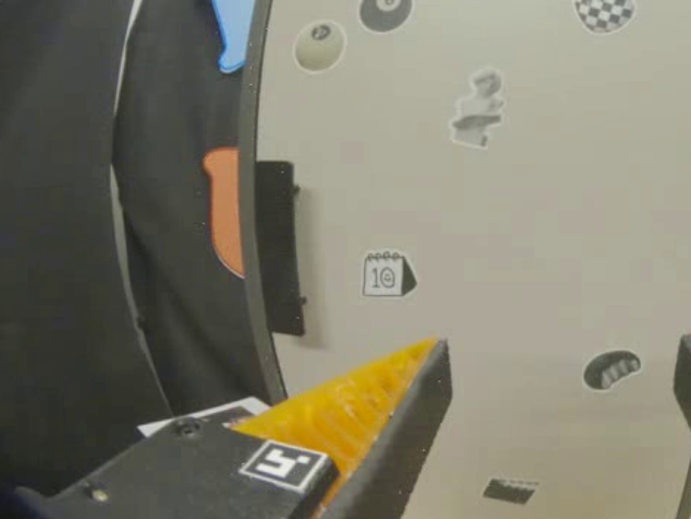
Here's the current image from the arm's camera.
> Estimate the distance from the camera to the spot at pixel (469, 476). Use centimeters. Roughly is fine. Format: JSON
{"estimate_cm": 40}
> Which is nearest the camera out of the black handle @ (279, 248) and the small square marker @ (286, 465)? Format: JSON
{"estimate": "small square marker"}
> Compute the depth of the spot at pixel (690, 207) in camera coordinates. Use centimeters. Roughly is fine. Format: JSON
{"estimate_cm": 27}
